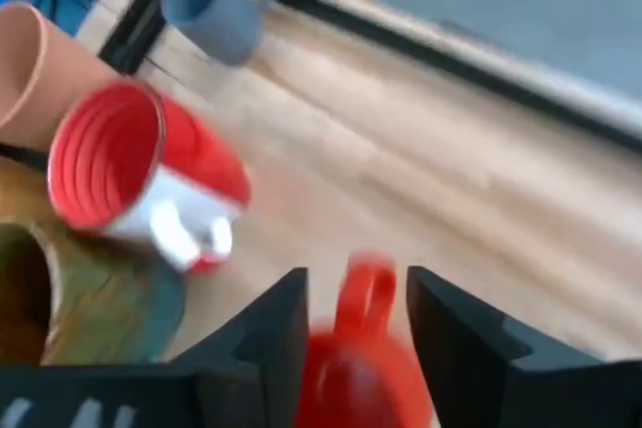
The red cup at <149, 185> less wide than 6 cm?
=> nope
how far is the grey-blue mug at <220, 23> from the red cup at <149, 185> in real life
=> 32.9 cm
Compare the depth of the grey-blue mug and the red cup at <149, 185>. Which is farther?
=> the grey-blue mug
